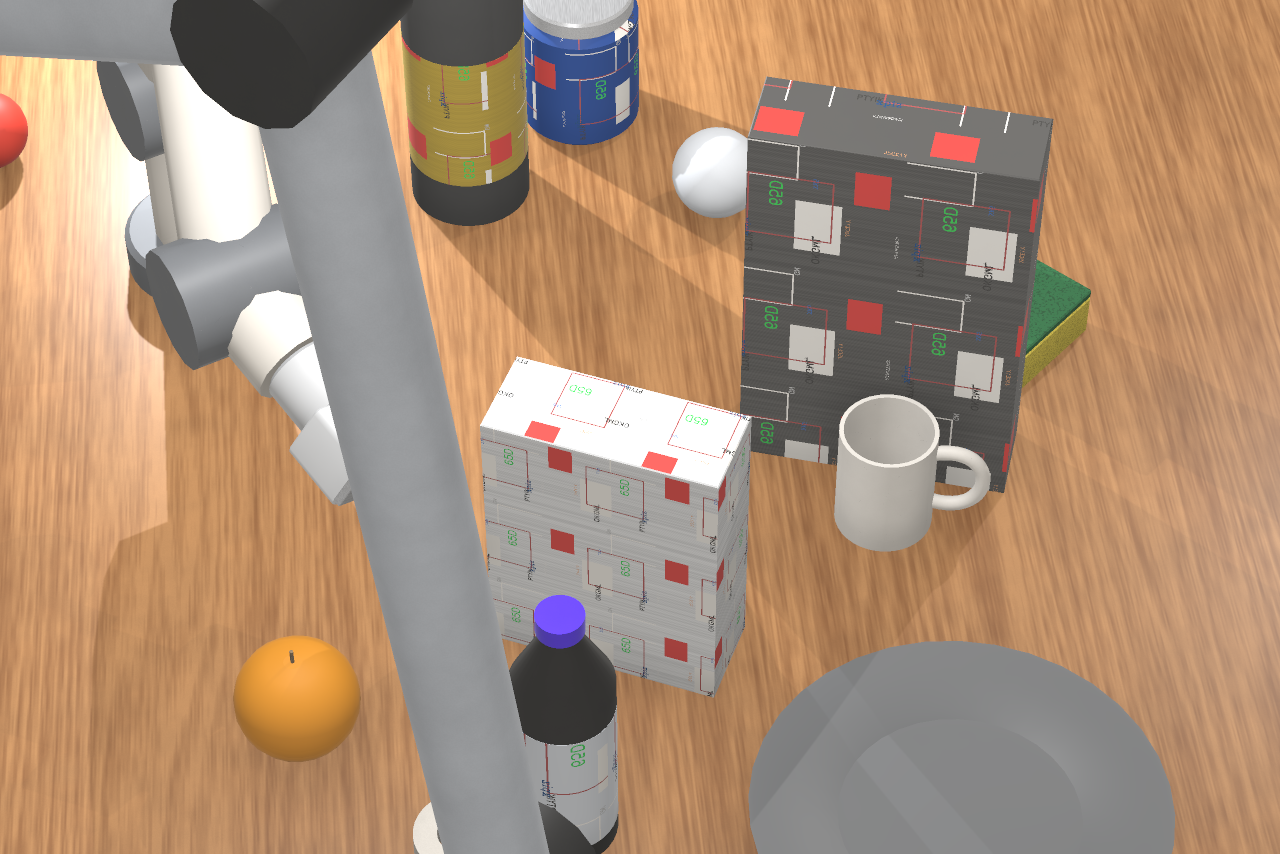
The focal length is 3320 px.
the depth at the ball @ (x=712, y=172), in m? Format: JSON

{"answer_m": 2.41}

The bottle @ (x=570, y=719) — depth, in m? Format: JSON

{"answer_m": 1.96}

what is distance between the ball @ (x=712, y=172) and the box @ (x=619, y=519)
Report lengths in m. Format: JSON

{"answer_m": 0.44}

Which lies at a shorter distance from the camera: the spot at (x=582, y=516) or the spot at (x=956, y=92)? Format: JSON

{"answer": "spot at (x=582, y=516)"}

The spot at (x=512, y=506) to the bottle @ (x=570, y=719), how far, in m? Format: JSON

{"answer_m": 0.18}

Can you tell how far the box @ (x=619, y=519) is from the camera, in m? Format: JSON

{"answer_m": 2.06}

